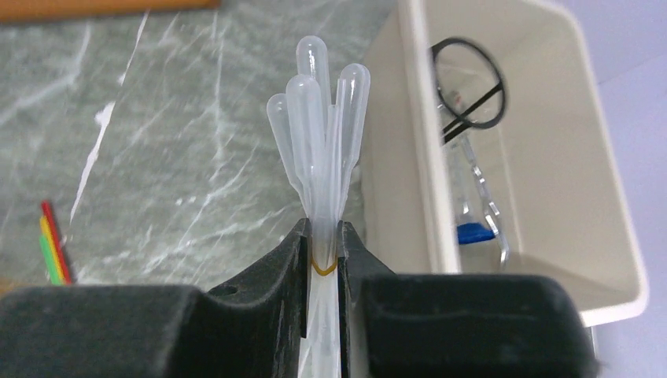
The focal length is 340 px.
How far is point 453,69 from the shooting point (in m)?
0.404

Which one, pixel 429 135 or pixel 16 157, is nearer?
pixel 429 135

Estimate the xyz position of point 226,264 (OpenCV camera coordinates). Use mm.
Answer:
(-96, 66, 288)

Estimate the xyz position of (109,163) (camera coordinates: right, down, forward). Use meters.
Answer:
(-0.184, -0.019, 0.270)

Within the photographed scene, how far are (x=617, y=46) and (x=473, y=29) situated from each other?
32.8 centimetres

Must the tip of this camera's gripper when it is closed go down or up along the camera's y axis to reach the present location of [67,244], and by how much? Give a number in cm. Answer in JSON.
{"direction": "down", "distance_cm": 2.3}

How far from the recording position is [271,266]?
0.095 m

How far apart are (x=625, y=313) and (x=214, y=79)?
15.75 inches

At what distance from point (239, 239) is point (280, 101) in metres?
0.182

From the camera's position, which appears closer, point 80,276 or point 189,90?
point 80,276

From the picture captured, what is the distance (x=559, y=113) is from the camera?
344 mm

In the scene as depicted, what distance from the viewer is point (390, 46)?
28.4cm

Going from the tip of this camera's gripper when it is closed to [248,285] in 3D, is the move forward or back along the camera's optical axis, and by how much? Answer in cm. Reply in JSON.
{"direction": "back", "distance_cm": 6.9}

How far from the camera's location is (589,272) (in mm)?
311

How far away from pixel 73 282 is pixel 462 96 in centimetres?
44.3

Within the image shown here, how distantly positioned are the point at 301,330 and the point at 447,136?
8.99 inches

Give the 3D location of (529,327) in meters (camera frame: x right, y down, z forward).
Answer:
(0.018, 0.013, 0.032)

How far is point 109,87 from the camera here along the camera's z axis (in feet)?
0.931

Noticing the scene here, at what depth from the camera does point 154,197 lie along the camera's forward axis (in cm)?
27.8

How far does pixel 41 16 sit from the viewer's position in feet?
0.859

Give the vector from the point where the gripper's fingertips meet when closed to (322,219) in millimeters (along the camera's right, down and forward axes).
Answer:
(-1, -5, -4)

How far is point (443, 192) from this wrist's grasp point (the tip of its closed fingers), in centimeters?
9.7

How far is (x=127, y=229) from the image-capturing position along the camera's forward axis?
265 mm

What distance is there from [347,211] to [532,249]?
0.206 meters

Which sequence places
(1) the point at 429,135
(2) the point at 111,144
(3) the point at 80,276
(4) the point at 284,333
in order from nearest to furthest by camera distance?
(4) the point at 284,333, (1) the point at 429,135, (3) the point at 80,276, (2) the point at 111,144

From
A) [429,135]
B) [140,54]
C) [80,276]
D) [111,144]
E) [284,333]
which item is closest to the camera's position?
[284,333]
